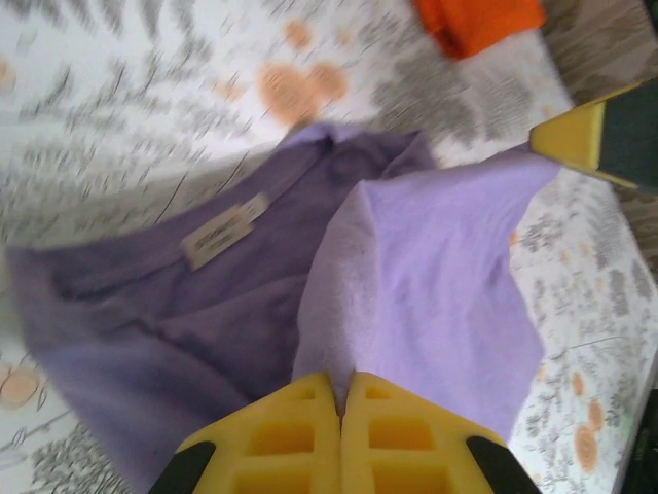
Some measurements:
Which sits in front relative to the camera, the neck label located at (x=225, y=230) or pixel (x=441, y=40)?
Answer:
neck label located at (x=225, y=230)
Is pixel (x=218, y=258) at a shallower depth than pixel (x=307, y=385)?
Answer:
No
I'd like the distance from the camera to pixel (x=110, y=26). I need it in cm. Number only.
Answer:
21
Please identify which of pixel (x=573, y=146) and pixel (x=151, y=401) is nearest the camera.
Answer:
pixel (x=151, y=401)
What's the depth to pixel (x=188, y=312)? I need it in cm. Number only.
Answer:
19
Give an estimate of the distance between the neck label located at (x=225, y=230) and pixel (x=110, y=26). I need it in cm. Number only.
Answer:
12
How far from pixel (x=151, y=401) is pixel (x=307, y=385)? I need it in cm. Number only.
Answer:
12
